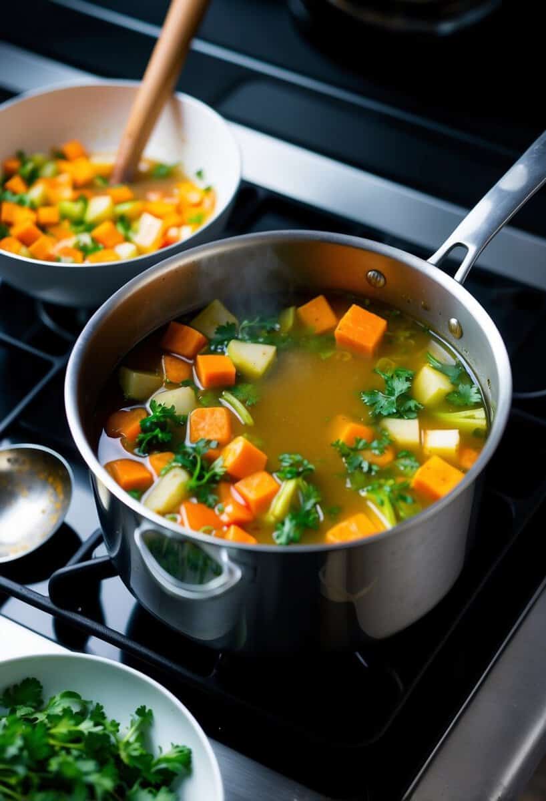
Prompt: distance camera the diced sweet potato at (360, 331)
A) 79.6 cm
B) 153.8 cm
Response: A

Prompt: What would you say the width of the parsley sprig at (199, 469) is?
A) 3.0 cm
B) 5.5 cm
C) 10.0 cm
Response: A

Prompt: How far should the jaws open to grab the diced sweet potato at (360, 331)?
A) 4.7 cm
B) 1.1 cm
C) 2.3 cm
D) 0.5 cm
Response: C

